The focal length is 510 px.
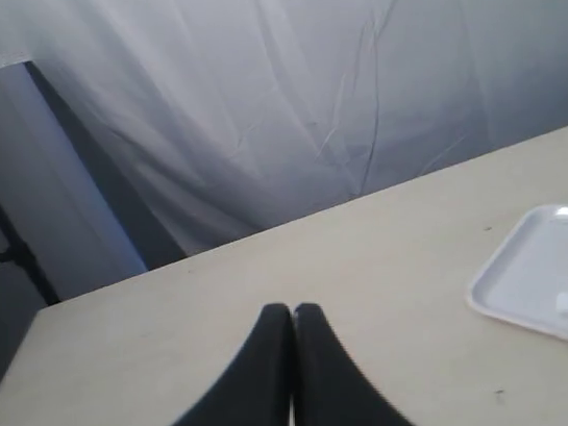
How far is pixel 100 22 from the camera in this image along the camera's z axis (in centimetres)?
79.9

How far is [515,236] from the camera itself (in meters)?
0.56

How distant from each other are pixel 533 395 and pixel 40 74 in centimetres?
87.3

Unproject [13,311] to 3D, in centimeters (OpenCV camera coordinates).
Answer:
(-51.3, 18.7, 99.0)

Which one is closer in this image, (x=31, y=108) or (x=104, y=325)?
(x=104, y=325)

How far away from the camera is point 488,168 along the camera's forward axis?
72.6cm

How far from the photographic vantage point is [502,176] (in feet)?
2.28

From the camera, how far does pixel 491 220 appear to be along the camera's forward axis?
61.6 centimetres

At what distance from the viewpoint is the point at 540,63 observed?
32.70 inches

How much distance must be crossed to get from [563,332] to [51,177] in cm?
89.9

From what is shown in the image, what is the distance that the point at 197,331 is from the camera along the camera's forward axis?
0.62 metres

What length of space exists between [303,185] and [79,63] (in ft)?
1.39

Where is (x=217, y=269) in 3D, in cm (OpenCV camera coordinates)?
(-9.5, 8.0, 73.0)

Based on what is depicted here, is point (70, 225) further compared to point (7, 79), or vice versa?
point (70, 225)

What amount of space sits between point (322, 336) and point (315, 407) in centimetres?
2.3

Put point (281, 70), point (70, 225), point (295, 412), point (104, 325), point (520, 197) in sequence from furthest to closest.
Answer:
1. point (70, 225)
2. point (281, 70)
3. point (104, 325)
4. point (520, 197)
5. point (295, 412)

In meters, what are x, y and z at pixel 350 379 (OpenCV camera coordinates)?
(0.011, 0.027, 0.084)

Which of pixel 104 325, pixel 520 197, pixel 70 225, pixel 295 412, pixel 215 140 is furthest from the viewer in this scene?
pixel 70 225

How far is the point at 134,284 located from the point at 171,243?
1.062 ft

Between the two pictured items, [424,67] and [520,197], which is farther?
[424,67]

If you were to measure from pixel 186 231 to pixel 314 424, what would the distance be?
3.296ft

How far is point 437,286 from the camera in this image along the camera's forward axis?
54.6 centimetres

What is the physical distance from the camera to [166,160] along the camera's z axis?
92.8 centimetres
